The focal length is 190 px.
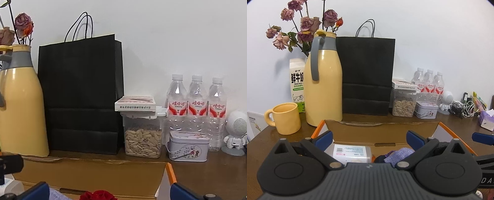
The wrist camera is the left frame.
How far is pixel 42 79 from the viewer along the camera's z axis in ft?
1.75

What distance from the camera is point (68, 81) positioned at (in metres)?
0.52

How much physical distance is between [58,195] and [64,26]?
0.59 metres

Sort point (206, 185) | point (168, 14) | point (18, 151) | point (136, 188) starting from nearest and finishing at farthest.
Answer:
1. point (136, 188)
2. point (206, 185)
3. point (18, 151)
4. point (168, 14)

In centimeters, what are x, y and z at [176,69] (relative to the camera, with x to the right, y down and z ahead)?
(16.4, -9.9, 56.6)

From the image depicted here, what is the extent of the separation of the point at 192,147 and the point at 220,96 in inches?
7.31

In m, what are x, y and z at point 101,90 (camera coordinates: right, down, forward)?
(-0.057, -0.027, 0.490)

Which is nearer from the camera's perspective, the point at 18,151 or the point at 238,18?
the point at 18,151

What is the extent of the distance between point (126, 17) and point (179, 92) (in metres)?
0.30

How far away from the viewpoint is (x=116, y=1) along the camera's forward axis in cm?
57.3

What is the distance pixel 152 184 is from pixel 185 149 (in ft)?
0.64

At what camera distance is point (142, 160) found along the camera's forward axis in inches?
17.91

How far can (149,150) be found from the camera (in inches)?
18.31

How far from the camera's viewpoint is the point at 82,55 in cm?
50.0

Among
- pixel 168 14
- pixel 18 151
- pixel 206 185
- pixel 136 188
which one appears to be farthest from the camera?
pixel 168 14

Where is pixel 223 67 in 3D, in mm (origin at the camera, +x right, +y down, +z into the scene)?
(321, -118, 538)

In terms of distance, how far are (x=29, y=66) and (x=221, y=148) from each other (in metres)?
0.61

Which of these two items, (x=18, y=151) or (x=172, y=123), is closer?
(x=18, y=151)

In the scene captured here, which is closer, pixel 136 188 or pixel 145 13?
pixel 136 188

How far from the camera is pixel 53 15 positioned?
0.61 meters

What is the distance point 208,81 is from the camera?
0.55 m

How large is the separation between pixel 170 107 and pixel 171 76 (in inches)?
3.79

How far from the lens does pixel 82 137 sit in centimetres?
50.6
